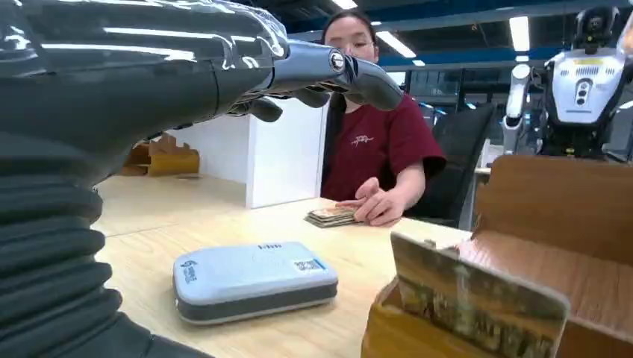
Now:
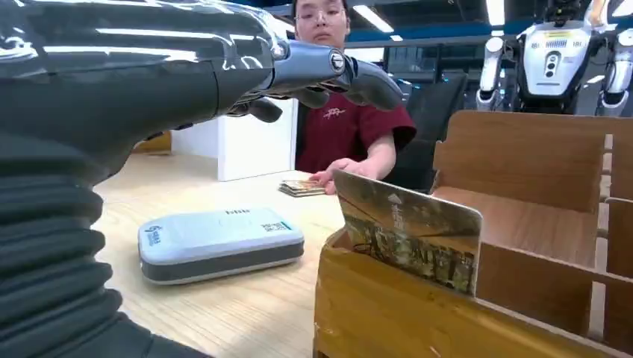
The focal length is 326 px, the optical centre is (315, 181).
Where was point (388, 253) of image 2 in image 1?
[446, 320]
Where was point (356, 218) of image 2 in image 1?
[412, 281]
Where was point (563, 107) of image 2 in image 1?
[596, 135]
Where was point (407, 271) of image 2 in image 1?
[466, 340]
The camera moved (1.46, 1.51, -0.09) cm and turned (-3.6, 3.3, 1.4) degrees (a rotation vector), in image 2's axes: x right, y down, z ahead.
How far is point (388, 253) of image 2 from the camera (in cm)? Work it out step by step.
Same point in image 1: (446, 320)
Lens distortion: small
With the camera's turn undone = (446, 320) rotated by (3.6, -3.3, -1.4) degrees = (425, 291)
Parallax in y = 291 − 253 = 38 px
Pixels from centre = 291 − 181 = 110 px
Depth = (focal length × move down − pixels from centre × move ahead) / parallax = (326 × 1.51 − 110 × (-0.09)) / 38 = (492.26 − (-9.9)) / 38 = 502.16 / 38 = 13.2 cm
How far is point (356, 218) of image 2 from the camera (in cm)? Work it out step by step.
Same point in image 1: (412, 281)
Lens distortion: small
With the camera's turn undone = (412, 281) rotated by (3.6, -3.3, -1.4) degrees = (393, 256)
Parallax in y = 256 − 218 = 38 px
Pixels from centre = 256 − 181 = 75 px
Depth = (focal length × move down − pixels from centre × move ahead) / parallax = (326 × 1.51 − 75 × (-0.09)) / 38 = (492.26 − (-6.75)) / 38 = 499.01 / 38 = 13.1 cm
